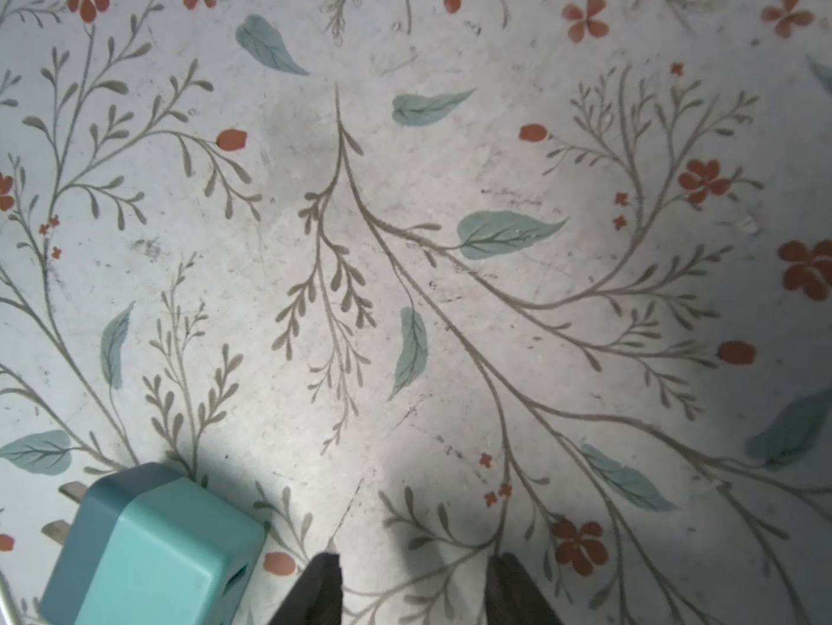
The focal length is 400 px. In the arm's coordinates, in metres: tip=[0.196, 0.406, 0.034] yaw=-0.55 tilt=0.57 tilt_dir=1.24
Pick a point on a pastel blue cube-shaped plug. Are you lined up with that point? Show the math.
Pastel blue cube-shaped plug: at (146, 586)
Going straight down, the gripper lands at: (434, 537)
Offset right in the image ≈ -0.072 m
Offset up in the image ≈ -0.008 m
Image right, in the arm's axes = (cos(yaw), sin(yaw)) = (cos(-0.55), sin(-0.55)) = (0.853, -0.523)
Image up, in the arm's axes = (-sin(yaw), cos(yaw)) = (0.523, 0.853)
Move = offset right * image right + offset up * image up = -0.072 * (0.853, -0.523) + (-0.008) * (0.523, 0.853) = (-0.066, 0.031) m
Target = tip + move = (0.196, 0.406) + (-0.066, 0.031) = (0.130, 0.437) m
Length of the move = sqrt((-0.066)^2 + 0.031^2) = 0.073 m
Lined up (within 0.02 m)? 0.073 >= 0.02, so no
